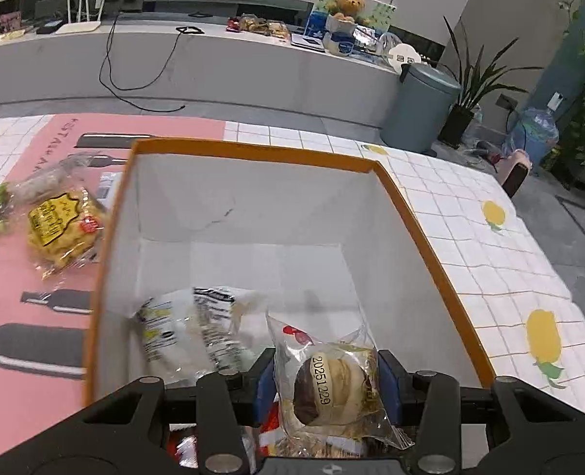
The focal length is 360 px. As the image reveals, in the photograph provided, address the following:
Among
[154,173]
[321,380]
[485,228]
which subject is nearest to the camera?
[321,380]

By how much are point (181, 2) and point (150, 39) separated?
1.032 ft

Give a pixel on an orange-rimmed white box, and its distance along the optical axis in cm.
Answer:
[252,155], 28.4 cm

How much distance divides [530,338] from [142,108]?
1490 mm

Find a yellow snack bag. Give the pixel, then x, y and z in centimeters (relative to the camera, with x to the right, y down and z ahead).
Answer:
[61, 225], at (-20.6, -1.5, 27.5)

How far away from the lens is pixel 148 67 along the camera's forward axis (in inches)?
50.74

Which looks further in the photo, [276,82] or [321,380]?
[276,82]

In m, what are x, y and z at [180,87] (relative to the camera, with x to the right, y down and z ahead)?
(-0.476, -0.630, 1.381)

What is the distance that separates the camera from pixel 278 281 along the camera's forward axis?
1.084 ft

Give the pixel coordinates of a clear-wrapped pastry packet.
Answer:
[335,385]

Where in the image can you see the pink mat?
(0, 288)

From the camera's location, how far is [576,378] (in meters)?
0.323

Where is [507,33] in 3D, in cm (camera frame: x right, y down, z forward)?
(113.9, -118.3, 152.4)

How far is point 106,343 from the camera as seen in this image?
0.165 meters

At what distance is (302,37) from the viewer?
1475 millimetres

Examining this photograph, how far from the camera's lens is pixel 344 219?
0.350 metres

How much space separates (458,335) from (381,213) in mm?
131

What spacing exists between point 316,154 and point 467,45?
1781 mm

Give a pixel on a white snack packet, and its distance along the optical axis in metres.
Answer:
(185,327), 0.223 metres

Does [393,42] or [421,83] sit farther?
[393,42]

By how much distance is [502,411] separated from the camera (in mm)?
68

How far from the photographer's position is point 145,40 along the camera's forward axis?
120.5cm
